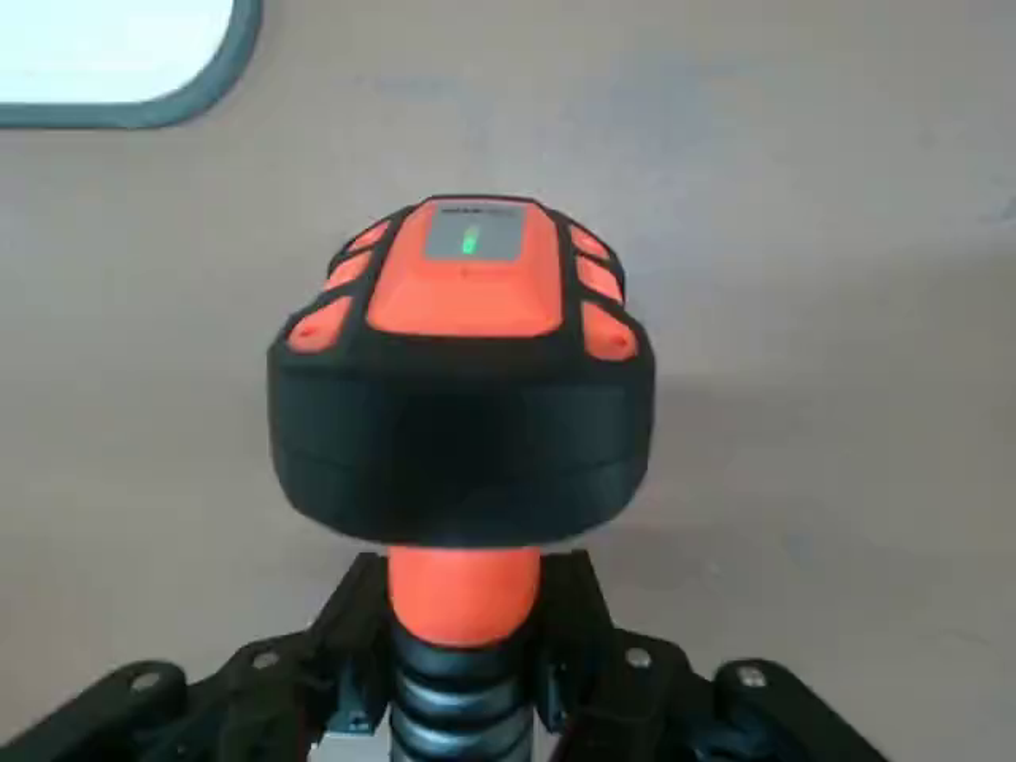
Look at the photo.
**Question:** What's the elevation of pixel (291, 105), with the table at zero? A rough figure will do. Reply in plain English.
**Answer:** Measured up from the table, pixel (291, 105) is at 0 cm.

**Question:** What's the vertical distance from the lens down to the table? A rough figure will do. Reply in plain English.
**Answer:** The lens's height over the table is 22 cm.

